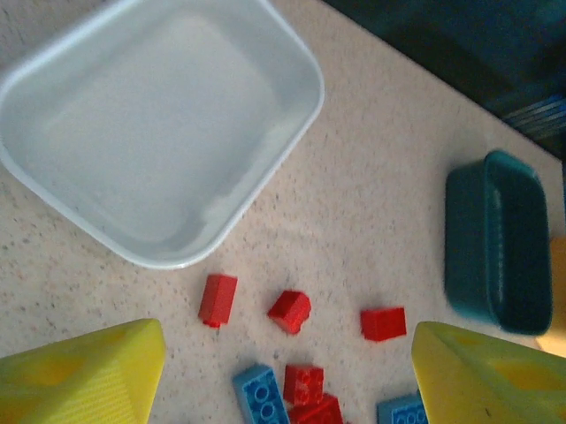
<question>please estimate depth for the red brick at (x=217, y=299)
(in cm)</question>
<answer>I'd say 27.6 centimeters.</answer>
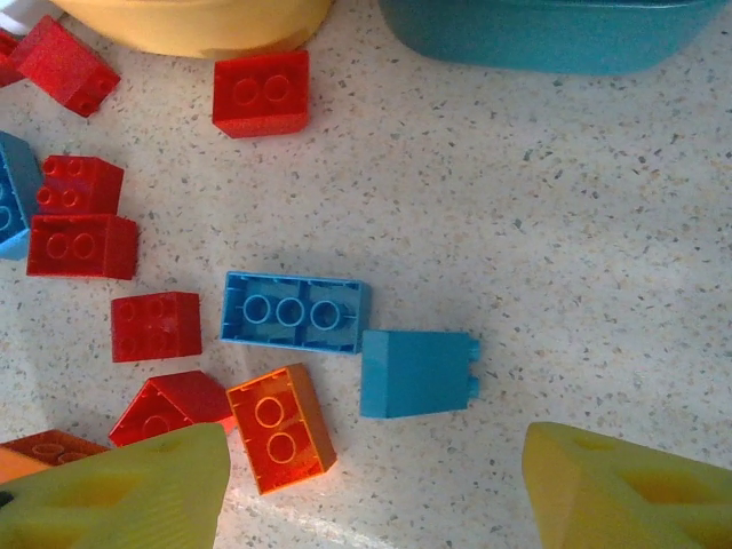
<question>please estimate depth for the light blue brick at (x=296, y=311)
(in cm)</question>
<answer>I'd say 20.5 centimeters.</answer>
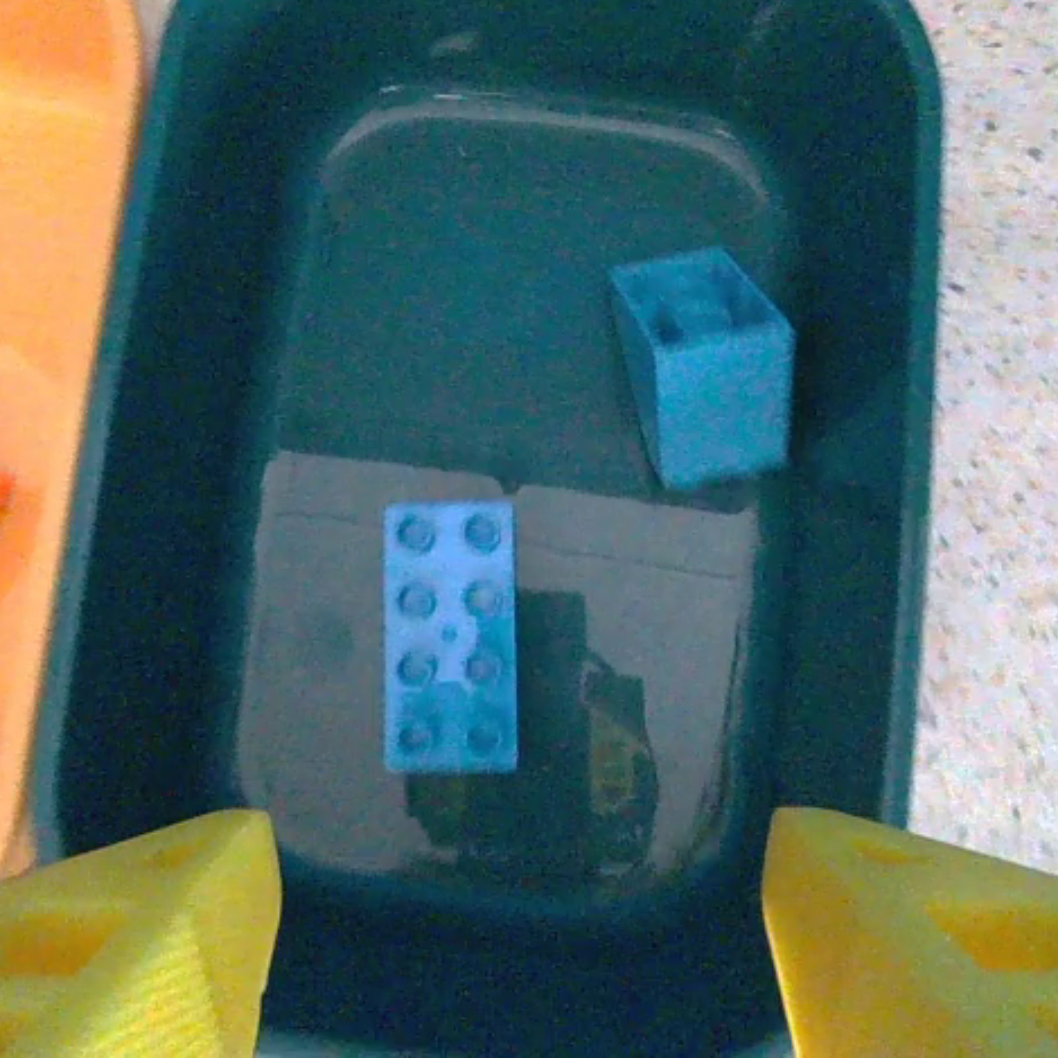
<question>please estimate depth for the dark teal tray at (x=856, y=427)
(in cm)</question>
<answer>I'd say 19.1 centimeters.</answer>
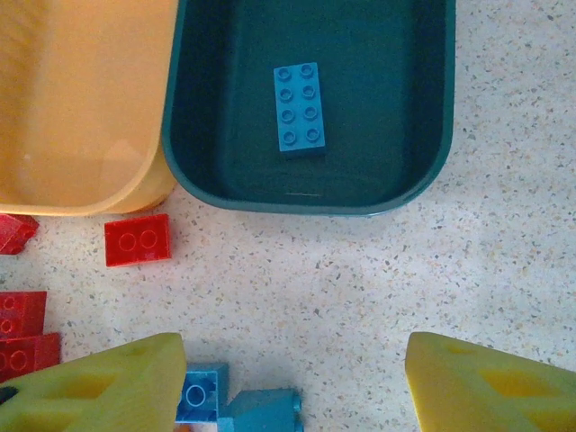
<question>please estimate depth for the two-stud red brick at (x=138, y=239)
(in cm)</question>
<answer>I'd say 24.7 centimeters.</answer>
